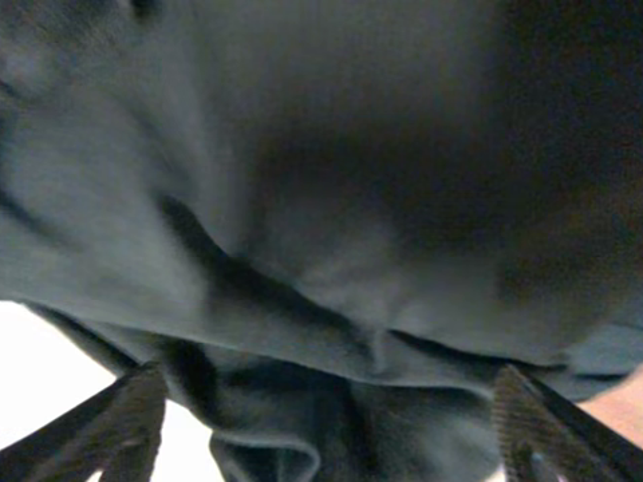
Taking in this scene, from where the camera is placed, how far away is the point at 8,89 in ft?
0.339

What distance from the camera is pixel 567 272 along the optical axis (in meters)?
0.119

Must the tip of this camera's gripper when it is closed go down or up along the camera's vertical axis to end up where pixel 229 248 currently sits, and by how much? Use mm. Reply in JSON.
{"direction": "up", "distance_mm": 33}

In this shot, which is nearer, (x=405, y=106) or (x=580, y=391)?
(x=405, y=106)

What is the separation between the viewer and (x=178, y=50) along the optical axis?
103 mm

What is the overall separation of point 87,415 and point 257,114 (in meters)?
0.072

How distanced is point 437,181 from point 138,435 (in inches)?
3.39

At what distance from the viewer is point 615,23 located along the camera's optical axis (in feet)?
0.329

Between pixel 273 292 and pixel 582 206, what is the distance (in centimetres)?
8.6

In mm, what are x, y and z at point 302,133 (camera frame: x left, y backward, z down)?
(5, -106, -26)

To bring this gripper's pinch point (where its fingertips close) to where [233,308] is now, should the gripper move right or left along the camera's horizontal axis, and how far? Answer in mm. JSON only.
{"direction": "left", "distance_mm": 25}

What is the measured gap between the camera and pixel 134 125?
0.107 metres

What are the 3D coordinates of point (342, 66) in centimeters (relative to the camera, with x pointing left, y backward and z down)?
(-0.5, -10.1, -4.1)

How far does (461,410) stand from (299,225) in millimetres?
74

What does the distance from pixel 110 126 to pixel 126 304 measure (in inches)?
1.80

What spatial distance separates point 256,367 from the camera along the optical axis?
0.454ft

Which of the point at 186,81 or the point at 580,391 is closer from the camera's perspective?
the point at 186,81

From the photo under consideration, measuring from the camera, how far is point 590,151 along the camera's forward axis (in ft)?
0.354

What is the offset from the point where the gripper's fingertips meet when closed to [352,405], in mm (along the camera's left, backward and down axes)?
(-8, -41, 17)

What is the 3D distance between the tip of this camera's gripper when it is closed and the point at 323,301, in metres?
0.035

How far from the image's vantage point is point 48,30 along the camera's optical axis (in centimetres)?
9.9

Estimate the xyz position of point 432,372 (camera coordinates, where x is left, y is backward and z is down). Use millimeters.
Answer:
(-33, -130, 40)

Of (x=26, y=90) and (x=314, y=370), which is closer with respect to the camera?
(x=26, y=90)

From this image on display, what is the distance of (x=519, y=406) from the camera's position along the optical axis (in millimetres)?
79

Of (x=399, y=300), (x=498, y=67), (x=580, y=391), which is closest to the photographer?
(x=498, y=67)

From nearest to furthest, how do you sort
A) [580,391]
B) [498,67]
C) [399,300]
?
1. [498,67]
2. [399,300]
3. [580,391]

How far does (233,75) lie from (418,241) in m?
0.062
